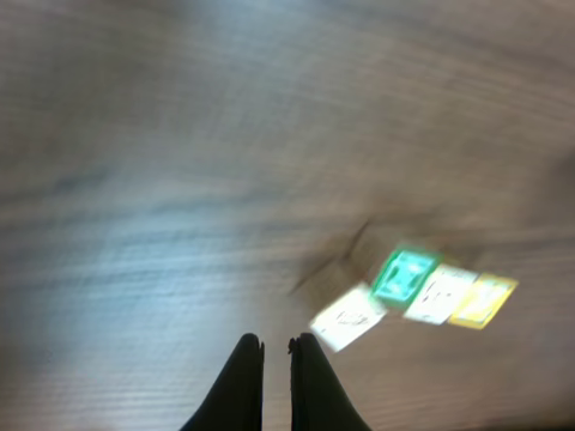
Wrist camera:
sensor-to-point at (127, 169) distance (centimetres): 17.0
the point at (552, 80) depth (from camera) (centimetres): 20.9
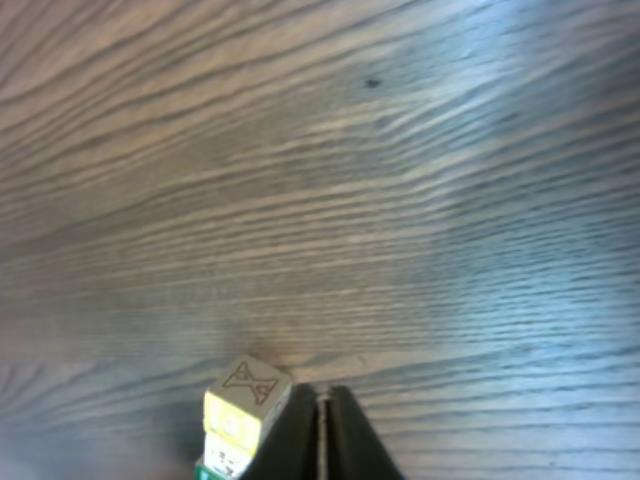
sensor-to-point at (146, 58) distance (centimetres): 17.9
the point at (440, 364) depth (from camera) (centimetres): 18.1
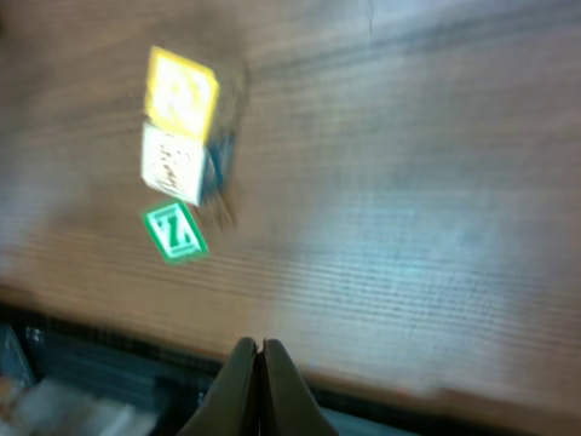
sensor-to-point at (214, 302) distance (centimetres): 24.8
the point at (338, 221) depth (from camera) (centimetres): 19.6
